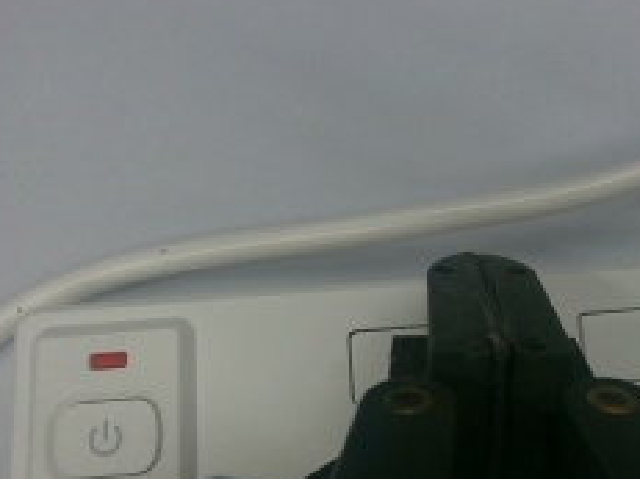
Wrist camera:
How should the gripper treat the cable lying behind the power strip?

Move around it gently and avoid pinching, snagging or pulling it.

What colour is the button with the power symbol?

The power button is white.

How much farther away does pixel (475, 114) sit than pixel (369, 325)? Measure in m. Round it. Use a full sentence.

The additional distance from the camera to pixel (475, 114), beyond pixel (369, 325), is 0.03 meters.

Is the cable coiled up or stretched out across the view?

Stretched out in a gentle curve

